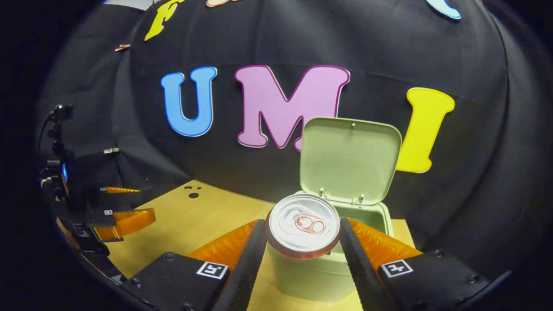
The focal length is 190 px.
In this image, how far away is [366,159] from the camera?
0.986ft

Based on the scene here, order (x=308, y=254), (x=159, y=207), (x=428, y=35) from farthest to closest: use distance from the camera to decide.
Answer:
(x=159, y=207)
(x=428, y=35)
(x=308, y=254)

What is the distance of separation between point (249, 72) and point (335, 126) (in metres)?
0.342

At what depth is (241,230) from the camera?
0.130 m

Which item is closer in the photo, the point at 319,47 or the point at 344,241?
the point at 344,241

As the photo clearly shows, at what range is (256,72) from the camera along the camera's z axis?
478mm

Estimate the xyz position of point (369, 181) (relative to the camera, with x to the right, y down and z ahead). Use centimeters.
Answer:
(17.7, 5.8, 31.4)

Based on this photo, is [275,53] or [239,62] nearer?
[275,53]

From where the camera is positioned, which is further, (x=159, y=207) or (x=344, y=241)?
(x=159, y=207)

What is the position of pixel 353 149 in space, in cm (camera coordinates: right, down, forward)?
(13.8, -1.2, 30.5)

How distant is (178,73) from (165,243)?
0.689m

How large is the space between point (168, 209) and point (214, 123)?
46.9 cm

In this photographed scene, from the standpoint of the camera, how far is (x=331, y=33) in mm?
362

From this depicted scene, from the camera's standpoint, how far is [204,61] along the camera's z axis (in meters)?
0.523

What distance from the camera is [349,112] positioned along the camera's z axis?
0.439 m

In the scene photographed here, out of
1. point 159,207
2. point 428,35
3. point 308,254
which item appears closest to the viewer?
point 308,254

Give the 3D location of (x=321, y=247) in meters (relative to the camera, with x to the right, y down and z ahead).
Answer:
(0.030, 0.077, 0.114)

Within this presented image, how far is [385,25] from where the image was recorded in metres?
0.293

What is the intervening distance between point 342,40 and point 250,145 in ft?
1.520

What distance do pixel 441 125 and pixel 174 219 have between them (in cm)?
98.5

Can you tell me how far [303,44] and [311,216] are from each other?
1.572ft

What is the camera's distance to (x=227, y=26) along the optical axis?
1.467 ft

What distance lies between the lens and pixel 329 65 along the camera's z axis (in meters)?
0.402
